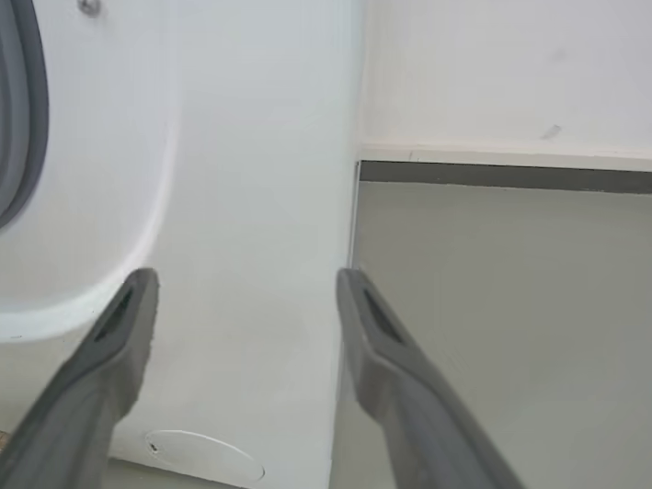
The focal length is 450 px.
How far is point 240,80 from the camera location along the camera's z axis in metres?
0.156

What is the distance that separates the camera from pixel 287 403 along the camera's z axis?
30.5cm

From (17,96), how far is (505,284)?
0.655 metres

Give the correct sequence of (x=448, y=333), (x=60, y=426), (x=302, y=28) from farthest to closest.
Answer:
(x=448, y=333) > (x=302, y=28) > (x=60, y=426)

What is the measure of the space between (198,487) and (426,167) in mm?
653

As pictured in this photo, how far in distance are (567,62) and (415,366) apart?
77.4 centimetres

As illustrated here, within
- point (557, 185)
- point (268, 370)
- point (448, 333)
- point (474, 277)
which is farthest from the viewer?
point (557, 185)

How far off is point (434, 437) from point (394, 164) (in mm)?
825

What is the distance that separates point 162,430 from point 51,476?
0.348 m

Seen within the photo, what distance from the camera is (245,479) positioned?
415 mm

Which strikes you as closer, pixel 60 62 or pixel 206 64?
pixel 206 64

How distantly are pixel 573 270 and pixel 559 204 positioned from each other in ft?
0.526

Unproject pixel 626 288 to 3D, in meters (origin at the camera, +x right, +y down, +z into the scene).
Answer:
(0.406, 0.060, 0.689)

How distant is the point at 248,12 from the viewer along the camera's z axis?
0.142 metres

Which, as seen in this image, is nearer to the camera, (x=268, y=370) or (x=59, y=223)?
(x=59, y=223)

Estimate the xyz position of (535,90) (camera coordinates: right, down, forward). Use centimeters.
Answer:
(31.4, -23.4, 75.5)

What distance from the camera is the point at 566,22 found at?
689mm

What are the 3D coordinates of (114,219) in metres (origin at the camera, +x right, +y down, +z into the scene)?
(-0.115, -0.014, 0.230)

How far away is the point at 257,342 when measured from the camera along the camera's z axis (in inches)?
10.17

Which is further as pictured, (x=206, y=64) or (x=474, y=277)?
(x=474, y=277)

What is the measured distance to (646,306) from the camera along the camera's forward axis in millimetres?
664

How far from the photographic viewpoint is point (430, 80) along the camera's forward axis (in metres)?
0.764

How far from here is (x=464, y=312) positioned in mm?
654
